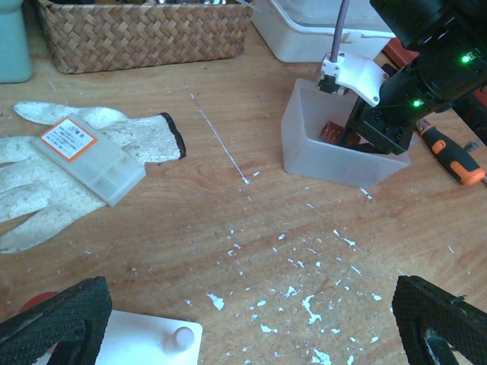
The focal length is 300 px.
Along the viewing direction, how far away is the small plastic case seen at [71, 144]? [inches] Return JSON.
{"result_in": 11.2}
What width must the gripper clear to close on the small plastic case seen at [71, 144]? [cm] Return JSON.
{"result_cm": 4.8}
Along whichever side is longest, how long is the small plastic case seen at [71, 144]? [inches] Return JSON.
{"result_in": 3.9}
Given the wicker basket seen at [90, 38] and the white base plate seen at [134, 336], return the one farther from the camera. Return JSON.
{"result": "wicker basket"}
